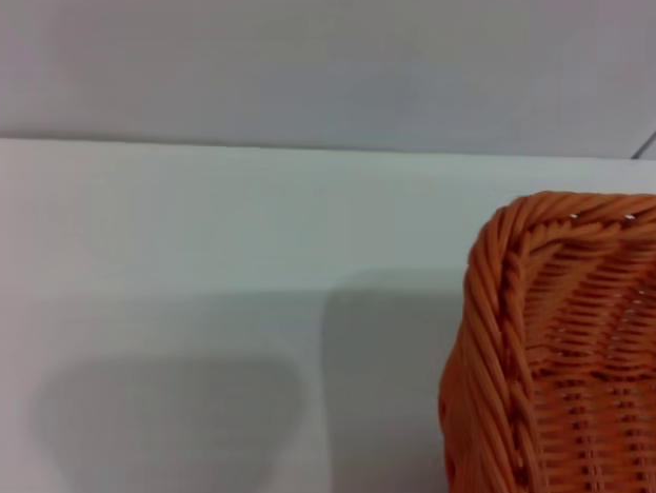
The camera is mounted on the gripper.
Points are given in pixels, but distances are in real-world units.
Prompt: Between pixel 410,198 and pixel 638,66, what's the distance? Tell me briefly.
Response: Straight line: 15 centimeters.

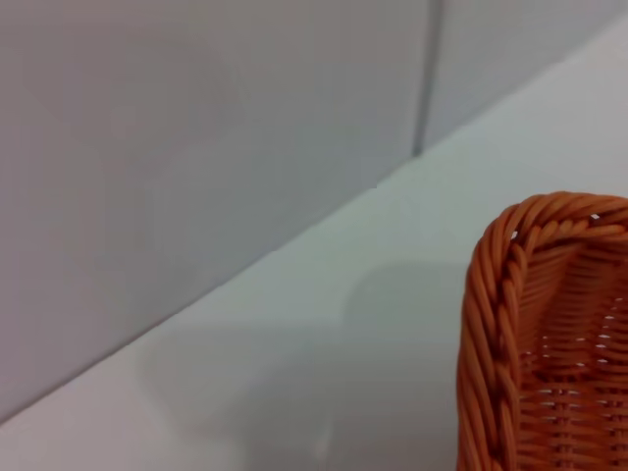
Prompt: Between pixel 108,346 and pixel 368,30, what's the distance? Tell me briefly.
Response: Straight line: 21 centimeters.

